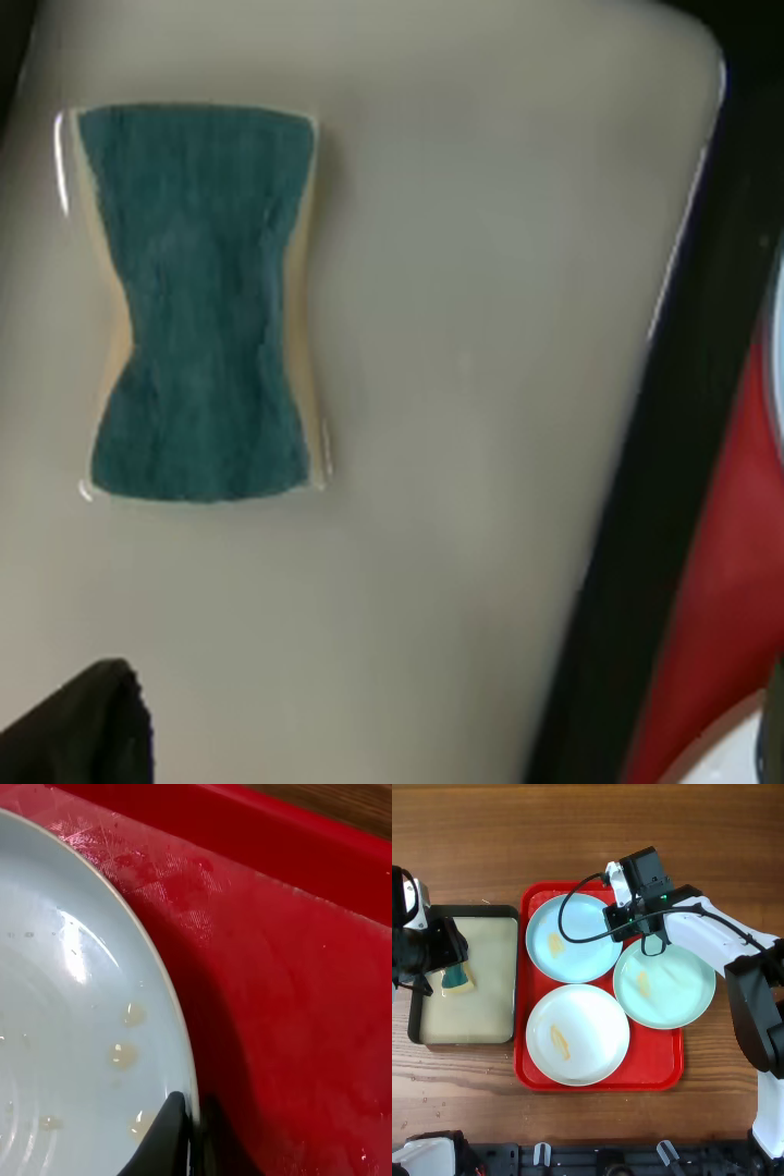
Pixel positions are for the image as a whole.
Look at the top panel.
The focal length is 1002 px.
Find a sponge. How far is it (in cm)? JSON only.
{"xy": [201, 305], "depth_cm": 21.8}
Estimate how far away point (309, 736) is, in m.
0.262
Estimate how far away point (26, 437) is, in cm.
23.8
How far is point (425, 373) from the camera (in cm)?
25.8
